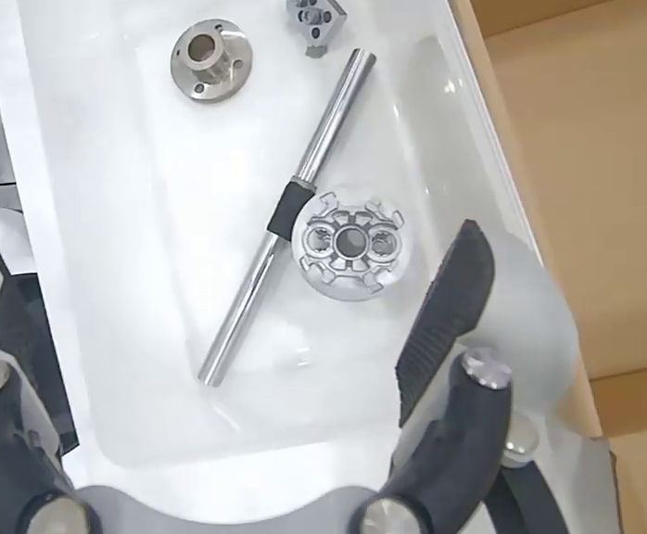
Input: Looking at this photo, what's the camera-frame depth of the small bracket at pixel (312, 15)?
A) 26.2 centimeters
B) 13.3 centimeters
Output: A
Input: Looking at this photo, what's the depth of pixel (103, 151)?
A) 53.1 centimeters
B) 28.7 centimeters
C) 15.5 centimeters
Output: B
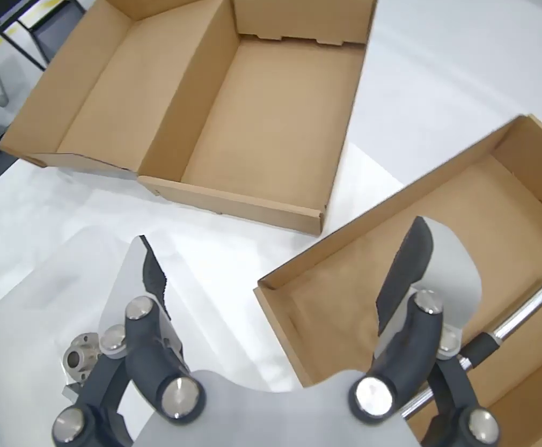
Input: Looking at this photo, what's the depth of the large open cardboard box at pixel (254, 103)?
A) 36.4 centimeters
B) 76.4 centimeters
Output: A
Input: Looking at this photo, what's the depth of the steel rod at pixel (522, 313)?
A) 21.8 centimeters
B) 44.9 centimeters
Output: A
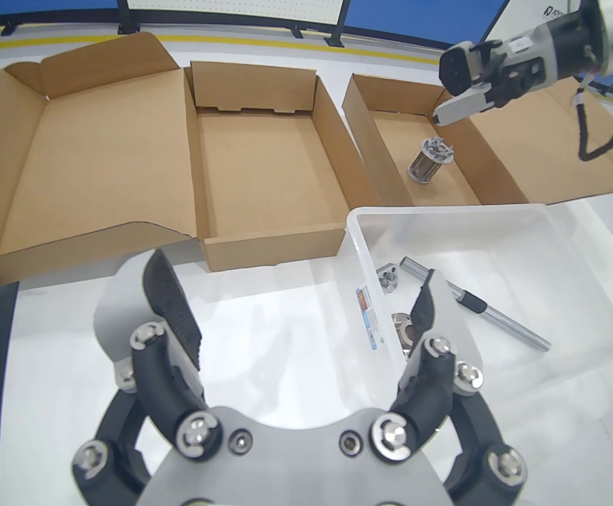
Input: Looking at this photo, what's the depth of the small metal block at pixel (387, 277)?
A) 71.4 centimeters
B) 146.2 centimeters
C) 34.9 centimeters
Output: C
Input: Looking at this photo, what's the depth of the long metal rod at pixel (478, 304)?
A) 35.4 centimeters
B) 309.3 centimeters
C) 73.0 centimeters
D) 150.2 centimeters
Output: A
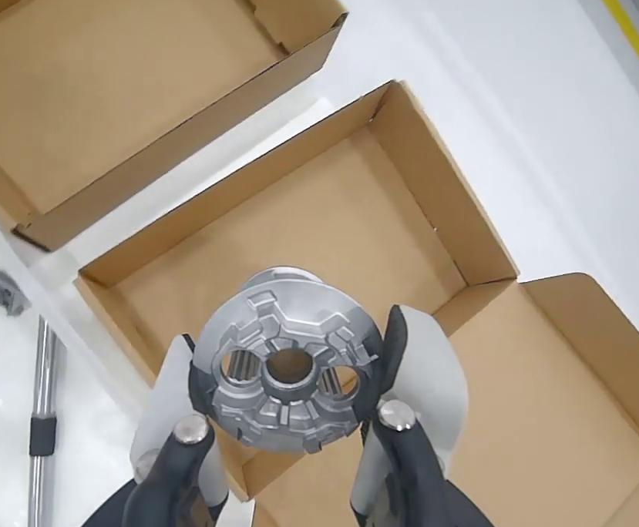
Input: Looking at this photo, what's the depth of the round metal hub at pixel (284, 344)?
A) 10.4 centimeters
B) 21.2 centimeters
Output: A
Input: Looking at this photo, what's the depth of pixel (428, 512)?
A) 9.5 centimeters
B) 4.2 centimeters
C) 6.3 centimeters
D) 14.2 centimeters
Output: C
